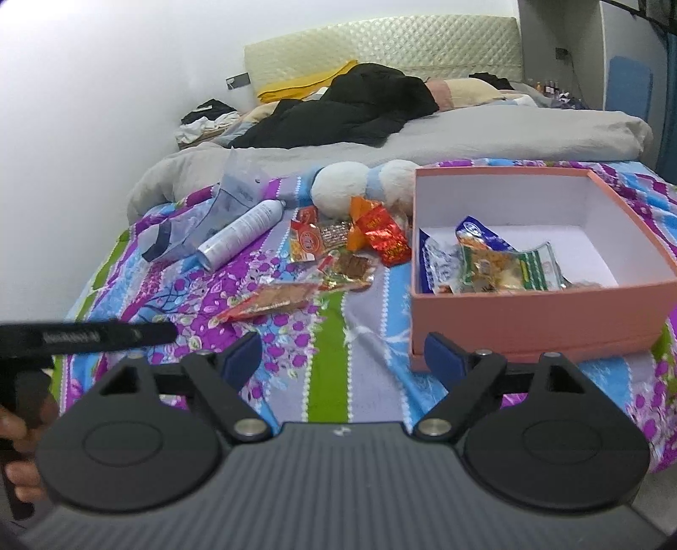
Operator: Tell me the distance from the camera to the spot at pixel x=177, y=232. (in millimeters) A rough figure will do.
Robot: It's roughly 640 mm from the lens.
Operator: The spot at pixel x=131, y=74 closer than the spot at pixel x=519, y=276? Reply YES or NO.
Robot: NO
Operator: Which is the closer of the two, the spot at pixel x=491, y=235 or the spot at pixel x=94, y=178?
Robot: Closer: the spot at pixel x=491, y=235
Operator: How much distance separates the camera from the spot at pixel x=280, y=137? (in millimeters) A rough figure will do.
Robot: About 894 mm.
Operator: the depth at the spot at pixel x=109, y=61? (in millimeters) A rough figure will do.
Robot: About 1020 mm from the camera.
Operator: Distance of the spot at pixel x=94, y=178 relative to the spot at pixel x=177, y=232? (in millimeters) A rough figure will do.
Robot: Around 916 mm, point to point.
